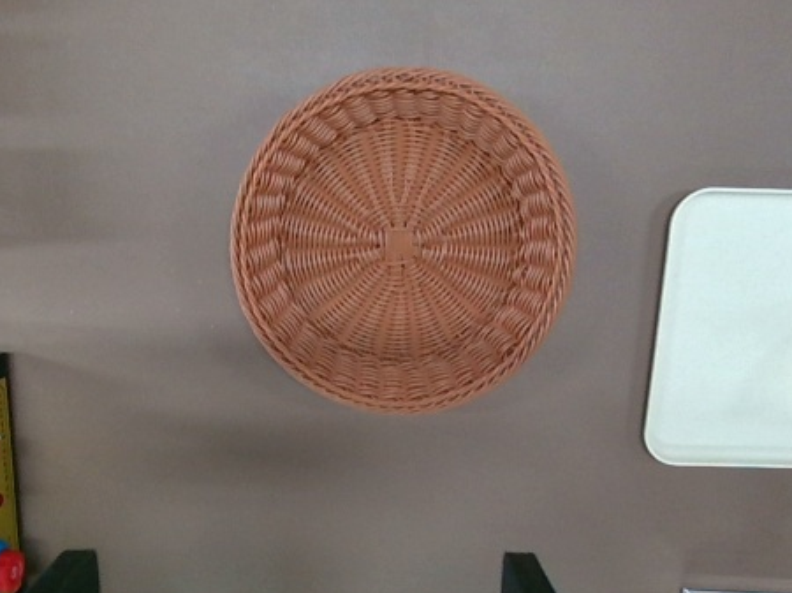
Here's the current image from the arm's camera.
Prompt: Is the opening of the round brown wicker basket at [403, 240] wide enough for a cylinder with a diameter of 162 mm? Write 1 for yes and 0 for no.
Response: 1

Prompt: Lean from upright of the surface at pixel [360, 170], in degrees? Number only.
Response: 89

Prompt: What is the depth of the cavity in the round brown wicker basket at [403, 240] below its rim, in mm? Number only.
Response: 47

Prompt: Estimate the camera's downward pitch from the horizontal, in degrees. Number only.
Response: 81

